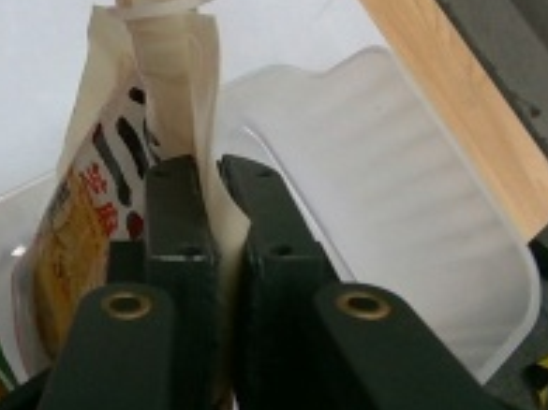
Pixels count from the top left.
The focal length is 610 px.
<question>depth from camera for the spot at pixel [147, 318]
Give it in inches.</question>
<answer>2.6 in</answer>
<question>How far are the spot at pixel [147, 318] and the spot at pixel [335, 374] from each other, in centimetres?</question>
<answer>2.1 cm</answer>
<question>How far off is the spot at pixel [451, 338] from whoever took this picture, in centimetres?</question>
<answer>28.9 cm</answer>
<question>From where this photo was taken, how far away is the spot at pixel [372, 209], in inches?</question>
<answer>12.2 in</answer>
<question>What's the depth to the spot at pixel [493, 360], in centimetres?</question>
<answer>25.0 cm</answer>
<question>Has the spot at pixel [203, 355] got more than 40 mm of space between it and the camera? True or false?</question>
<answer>True</answer>
